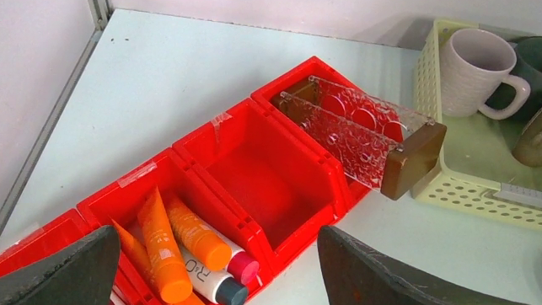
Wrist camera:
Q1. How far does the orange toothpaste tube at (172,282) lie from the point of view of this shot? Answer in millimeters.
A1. I'd say 310 mm.

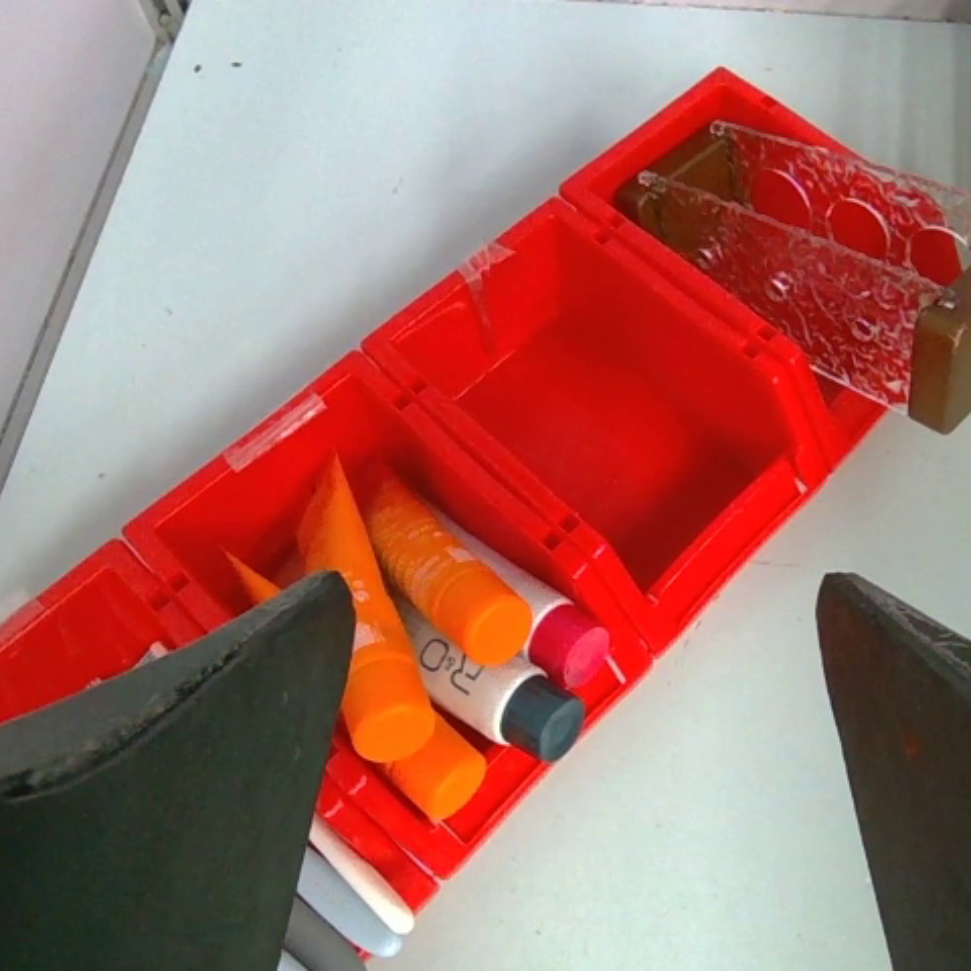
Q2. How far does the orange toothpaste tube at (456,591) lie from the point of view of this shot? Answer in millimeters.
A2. I'd say 319 mm.

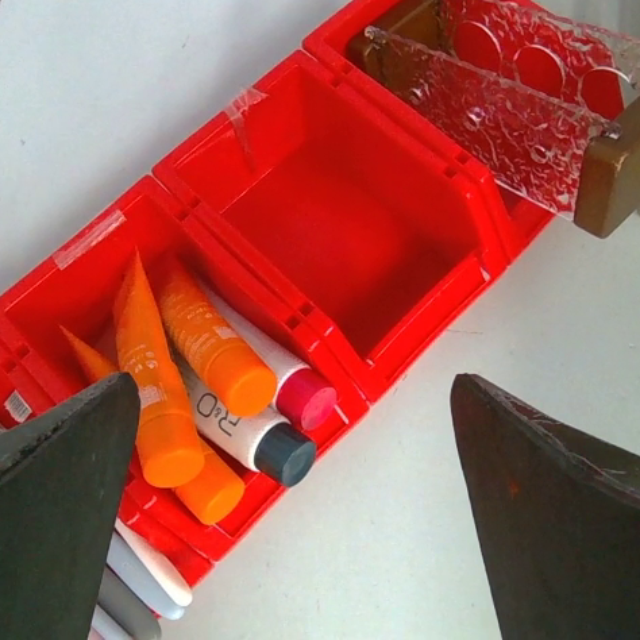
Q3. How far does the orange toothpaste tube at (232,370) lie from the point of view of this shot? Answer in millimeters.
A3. I'd say 282 mm.

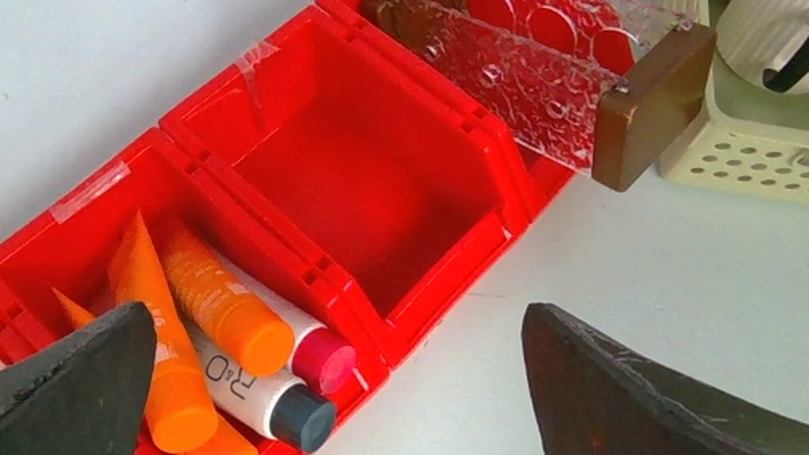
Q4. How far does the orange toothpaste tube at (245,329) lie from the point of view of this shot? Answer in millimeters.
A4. I'd say 314 mm.

